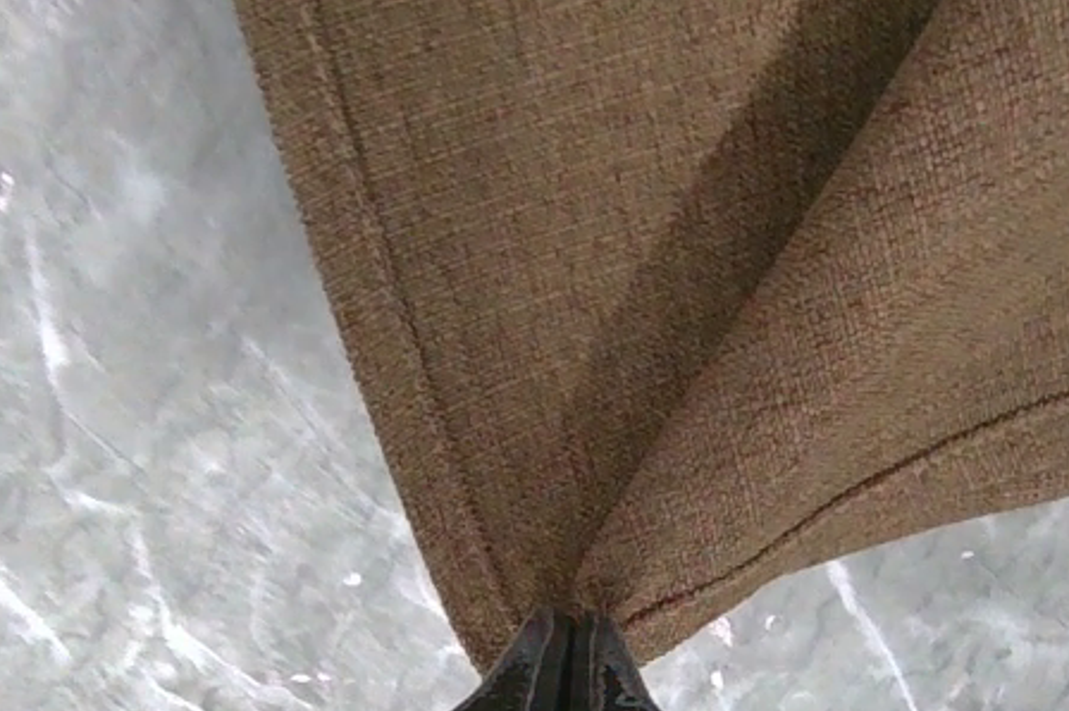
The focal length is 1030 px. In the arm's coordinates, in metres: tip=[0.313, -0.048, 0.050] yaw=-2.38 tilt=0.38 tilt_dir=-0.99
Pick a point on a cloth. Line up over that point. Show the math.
Cloth: at (850, 235)
Where the gripper would land: (575, 563)
Error right in the image ≈ 0.041 m
Error up in the image ≈ 0.050 m
Image right, in the arm's axes = (cos(yaw), sin(yaw)) = (cos(-2.38), sin(-2.38)) = (-0.724, -0.690)
Image up, in the arm's axes = (-sin(yaw), cos(yaw)) = (0.690, -0.724)
Move = error right * image right + error up * image up = 0.041 * (-0.724, -0.690) + 0.050 * (0.690, -0.724) = (0.005, -0.064) m
Goal = tip + move = (0.313, -0.048) + (0.005, -0.064) = (0.318, -0.112) m
Length of the move = sqrt(0.005^2 + (-0.064)^2) = 0.064 m
Lined up before moving (within 0.02 m)? 0.064 >= 0.02, so no
